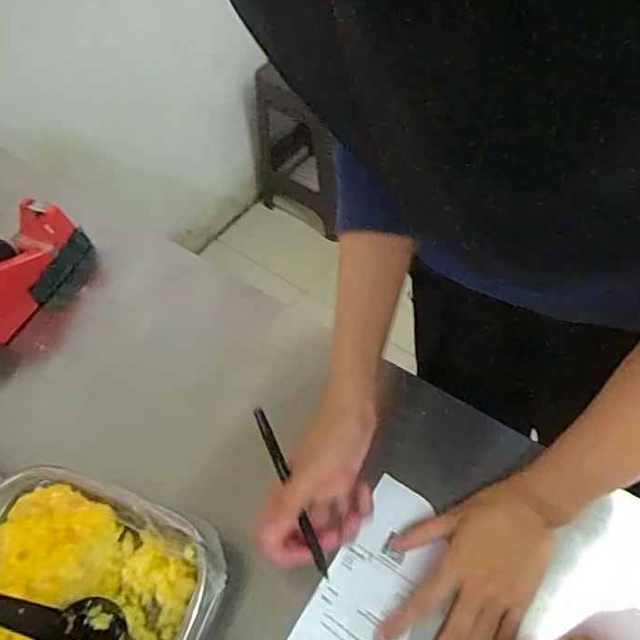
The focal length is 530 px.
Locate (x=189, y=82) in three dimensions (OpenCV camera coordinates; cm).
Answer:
(-33.2, -60.7, 130.3)

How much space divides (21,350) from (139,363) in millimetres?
812

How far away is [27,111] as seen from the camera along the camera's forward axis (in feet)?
3.464

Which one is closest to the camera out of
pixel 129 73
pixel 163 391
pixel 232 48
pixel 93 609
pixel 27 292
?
pixel 93 609

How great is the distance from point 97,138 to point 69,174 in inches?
4.58

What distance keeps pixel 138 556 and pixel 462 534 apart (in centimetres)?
26.8

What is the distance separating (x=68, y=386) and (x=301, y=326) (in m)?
0.737

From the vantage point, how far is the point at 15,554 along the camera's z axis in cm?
45.0

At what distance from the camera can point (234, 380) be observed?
1696mm

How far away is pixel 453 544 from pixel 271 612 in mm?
298

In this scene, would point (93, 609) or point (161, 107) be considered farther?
point (161, 107)

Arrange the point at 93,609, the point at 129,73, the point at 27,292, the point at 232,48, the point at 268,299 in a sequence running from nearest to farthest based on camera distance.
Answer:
the point at 93,609 → the point at 27,292 → the point at 129,73 → the point at 232,48 → the point at 268,299

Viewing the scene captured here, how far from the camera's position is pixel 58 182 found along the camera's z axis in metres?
1.133

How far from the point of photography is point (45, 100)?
1.087 metres

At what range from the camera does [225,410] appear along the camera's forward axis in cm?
165.9

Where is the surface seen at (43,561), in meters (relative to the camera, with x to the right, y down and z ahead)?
(-0.220, 0.190, 0.453)

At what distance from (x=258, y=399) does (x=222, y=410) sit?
124mm

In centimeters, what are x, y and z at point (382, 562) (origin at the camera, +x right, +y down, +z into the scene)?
(5.4, 20.3, 46.3)

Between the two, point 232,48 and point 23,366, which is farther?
point 232,48

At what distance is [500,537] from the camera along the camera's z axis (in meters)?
0.423

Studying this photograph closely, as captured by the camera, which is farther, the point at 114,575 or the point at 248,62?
the point at 248,62

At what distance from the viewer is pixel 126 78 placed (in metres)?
1.205

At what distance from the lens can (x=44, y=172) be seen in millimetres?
1106
